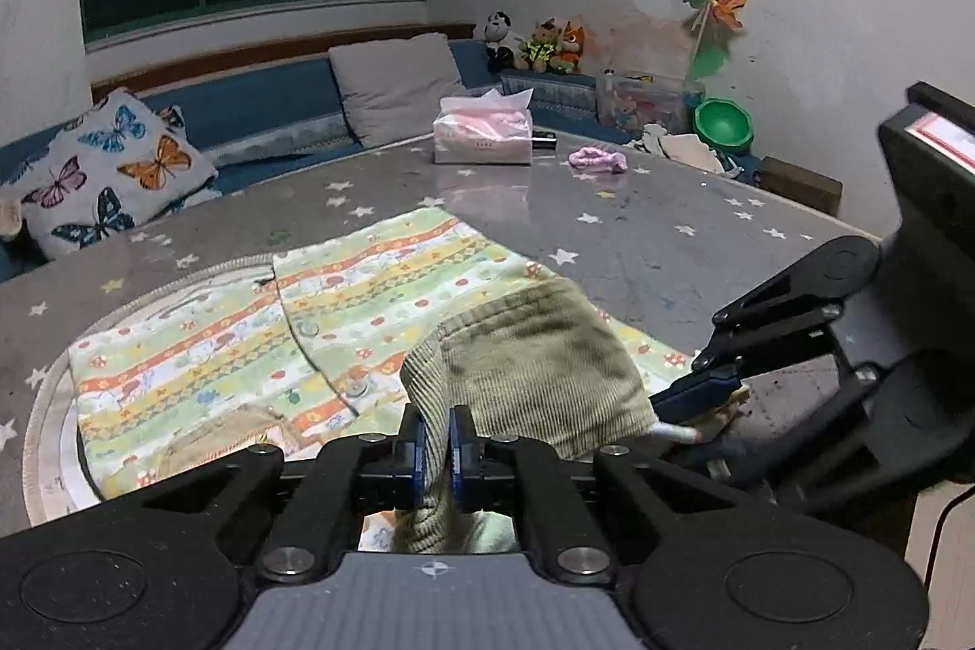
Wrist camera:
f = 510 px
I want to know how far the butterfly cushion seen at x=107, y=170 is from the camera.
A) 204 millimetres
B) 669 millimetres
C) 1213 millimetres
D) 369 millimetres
C) 1213 millimetres
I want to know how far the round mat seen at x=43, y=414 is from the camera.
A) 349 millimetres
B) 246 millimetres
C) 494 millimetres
B) 246 millimetres
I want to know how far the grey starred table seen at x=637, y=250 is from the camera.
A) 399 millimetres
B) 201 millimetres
A) 399 millimetres
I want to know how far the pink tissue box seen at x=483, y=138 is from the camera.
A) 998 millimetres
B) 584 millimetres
B) 584 millimetres
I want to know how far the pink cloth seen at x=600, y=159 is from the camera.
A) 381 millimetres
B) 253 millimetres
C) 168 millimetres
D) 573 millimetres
D) 573 millimetres
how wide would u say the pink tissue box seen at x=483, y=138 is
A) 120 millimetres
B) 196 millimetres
A) 120 millimetres
